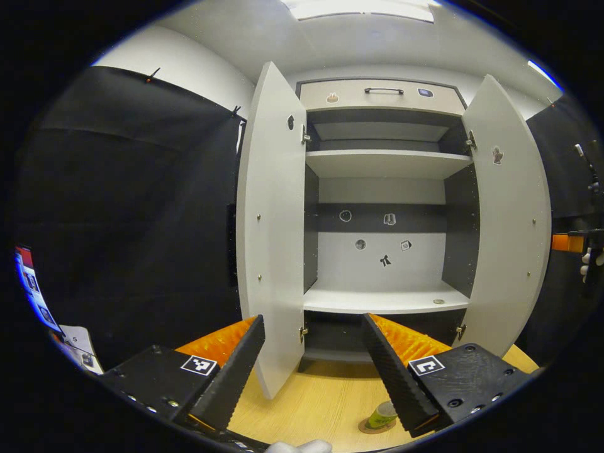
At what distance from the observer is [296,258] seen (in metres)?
0.428

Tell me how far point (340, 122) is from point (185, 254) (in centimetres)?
87.4

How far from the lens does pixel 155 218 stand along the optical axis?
2.242ft

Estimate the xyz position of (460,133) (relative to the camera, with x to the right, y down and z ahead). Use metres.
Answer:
(0.443, -0.305, 0.375)

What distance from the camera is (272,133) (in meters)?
0.306

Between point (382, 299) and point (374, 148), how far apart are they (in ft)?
1.886

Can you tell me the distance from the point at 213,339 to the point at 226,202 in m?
1.022

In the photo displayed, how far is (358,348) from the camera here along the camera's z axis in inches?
18.66

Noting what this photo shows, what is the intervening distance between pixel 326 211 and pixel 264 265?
446mm

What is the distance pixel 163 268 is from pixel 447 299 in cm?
104.2

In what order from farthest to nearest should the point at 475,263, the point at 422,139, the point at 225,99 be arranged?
1. the point at 225,99
2. the point at 422,139
3. the point at 475,263

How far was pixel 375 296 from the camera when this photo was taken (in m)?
0.514

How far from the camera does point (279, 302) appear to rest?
1.103 feet

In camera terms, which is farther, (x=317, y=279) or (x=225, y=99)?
(x=225, y=99)

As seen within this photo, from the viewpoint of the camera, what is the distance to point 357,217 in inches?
26.43

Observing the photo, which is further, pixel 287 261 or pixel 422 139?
pixel 422 139

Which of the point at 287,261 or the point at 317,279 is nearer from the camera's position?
the point at 287,261

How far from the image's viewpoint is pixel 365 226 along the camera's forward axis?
0.664 metres

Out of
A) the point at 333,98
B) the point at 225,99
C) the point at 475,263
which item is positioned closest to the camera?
the point at 475,263

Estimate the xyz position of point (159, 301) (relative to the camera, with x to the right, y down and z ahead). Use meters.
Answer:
(-0.634, 0.368, 0.660)

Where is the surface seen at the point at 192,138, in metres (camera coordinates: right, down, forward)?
(-0.546, -0.492, 0.797)

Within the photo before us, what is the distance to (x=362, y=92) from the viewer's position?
16.62 inches

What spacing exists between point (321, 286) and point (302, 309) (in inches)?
7.04
